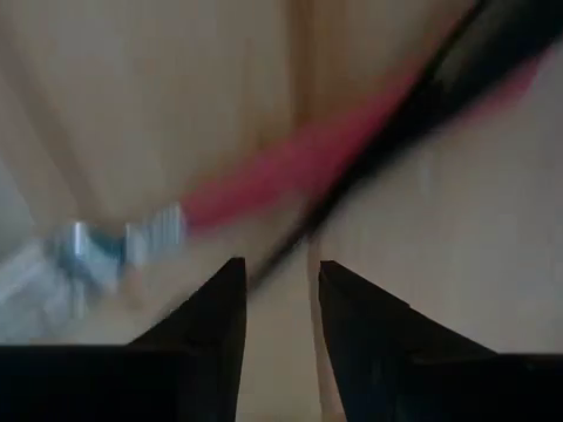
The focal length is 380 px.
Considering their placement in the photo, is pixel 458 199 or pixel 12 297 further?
pixel 12 297

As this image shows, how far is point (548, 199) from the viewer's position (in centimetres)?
11.7

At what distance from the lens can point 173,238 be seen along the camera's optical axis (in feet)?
0.414

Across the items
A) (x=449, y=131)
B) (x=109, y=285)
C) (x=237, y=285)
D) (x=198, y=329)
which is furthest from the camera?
(x=109, y=285)

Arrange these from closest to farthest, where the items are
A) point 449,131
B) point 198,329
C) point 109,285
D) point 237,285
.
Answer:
point 198,329, point 237,285, point 449,131, point 109,285

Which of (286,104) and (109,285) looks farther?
(109,285)

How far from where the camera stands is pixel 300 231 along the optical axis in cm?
12.3

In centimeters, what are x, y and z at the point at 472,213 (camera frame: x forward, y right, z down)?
(12.0, 5.8, 0.1)

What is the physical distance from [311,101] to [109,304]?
10.7 centimetres

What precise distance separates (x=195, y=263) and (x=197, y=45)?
0.233 feet

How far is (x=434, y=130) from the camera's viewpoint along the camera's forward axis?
104 millimetres

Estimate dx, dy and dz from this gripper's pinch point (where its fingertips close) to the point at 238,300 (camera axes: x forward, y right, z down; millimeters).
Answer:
(-31, -12, -1)

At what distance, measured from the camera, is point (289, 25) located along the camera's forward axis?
9.3cm

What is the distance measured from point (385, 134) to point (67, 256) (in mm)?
112

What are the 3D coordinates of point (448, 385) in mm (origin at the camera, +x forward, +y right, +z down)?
(51, 22, 23)

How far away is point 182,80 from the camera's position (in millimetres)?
100

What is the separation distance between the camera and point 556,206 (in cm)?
11.8

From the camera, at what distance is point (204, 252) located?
12.9cm

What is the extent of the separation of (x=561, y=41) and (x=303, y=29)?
61 mm

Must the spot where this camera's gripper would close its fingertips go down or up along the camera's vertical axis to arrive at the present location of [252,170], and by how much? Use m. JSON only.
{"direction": "up", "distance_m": 0.032}

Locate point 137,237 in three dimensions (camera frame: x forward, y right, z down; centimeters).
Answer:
(12.7, -4.9, 0.9)

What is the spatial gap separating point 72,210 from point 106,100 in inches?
1.64

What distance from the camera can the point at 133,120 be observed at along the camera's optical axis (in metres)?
0.106

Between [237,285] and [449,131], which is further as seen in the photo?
[449,131]

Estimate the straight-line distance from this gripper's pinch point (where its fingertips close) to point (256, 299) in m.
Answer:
0.035

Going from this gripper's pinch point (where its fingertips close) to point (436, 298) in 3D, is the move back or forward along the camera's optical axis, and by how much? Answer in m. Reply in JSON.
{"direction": "forward", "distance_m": 0.028}
